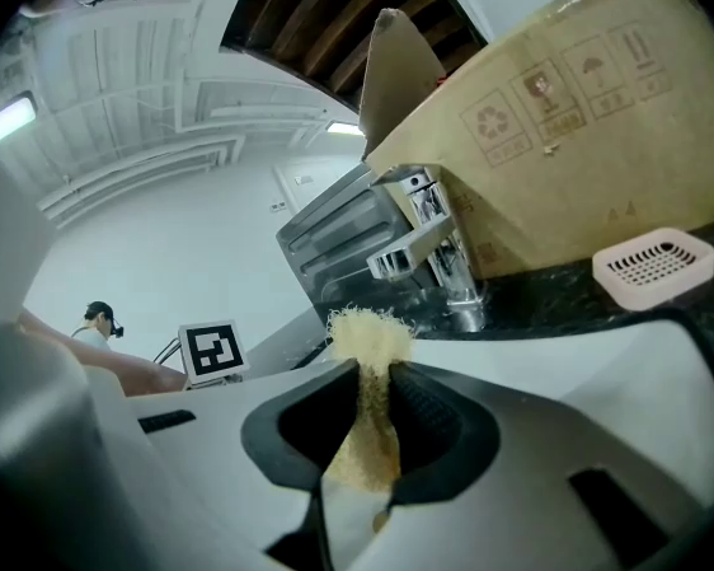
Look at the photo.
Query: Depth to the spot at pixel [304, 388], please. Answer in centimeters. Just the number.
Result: 7.3
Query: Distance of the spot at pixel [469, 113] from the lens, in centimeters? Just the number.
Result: 13.1
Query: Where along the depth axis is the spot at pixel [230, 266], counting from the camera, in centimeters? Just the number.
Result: 186.2
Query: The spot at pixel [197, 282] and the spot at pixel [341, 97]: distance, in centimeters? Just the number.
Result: 221.1
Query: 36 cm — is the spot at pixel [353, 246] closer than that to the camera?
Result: Nope
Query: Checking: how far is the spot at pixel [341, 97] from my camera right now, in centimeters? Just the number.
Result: 126.1
